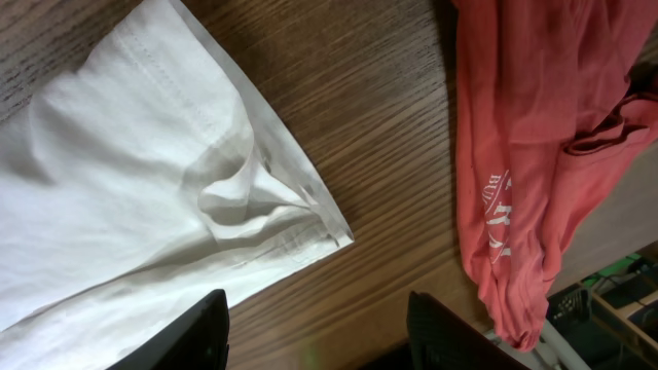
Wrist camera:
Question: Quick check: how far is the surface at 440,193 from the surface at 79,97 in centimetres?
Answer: ~20.3 cm

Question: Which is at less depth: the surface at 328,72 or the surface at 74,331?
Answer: The surface at 328,72

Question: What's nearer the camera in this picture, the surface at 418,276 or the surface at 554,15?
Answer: The surface at 554,15

